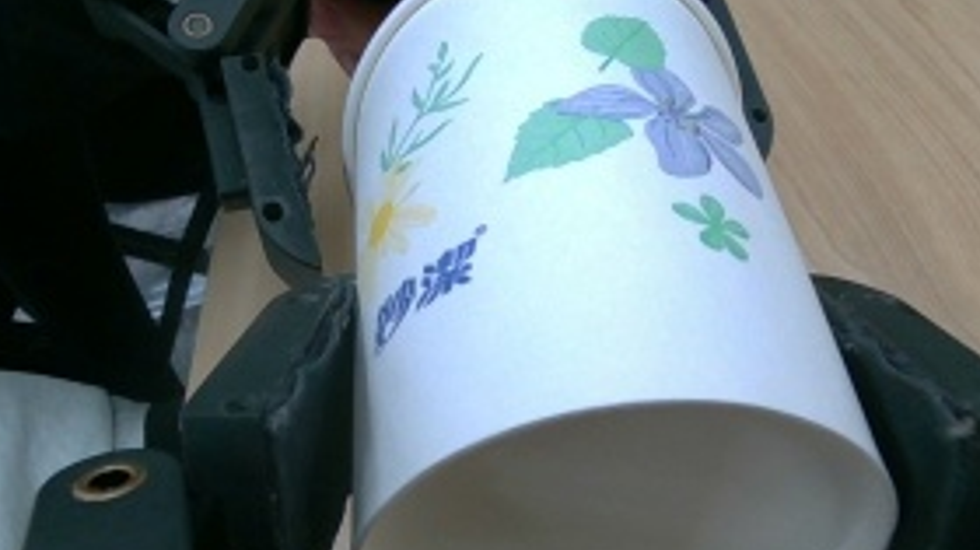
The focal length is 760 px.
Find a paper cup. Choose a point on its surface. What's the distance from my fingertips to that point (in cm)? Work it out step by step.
Where the fingertips would meet: at (576, 335), depth ≈ 11.2 cm
Paper cup: at (624, 492), depth ≈ 7.3 cm
Ahead = object depth - fingertip depth = 7.3 - 11.2 = -3.9 cm
Right of the fingertips ≈ 0.2 cm
Down from the fingertips ≈ 1.3 cm
Total distance = √(ahead² + right² + down²) = √((-3.9)² + 0.2² + 1.3²) = 4.1 cm
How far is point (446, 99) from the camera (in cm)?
9.4
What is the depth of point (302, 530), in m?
0.074
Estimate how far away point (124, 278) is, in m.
0.461
